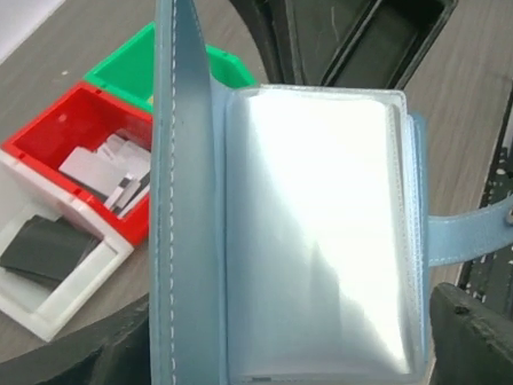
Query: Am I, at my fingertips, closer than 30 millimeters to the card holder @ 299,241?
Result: yes
